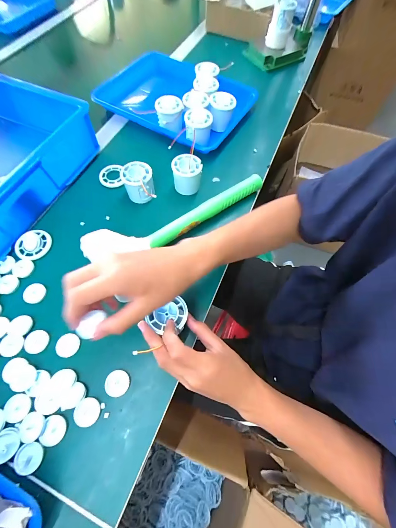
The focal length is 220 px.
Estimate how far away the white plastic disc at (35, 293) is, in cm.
34.9
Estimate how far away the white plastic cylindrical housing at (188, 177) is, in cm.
43.0
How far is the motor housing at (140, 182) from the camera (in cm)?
41.8
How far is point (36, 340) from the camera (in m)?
0.318
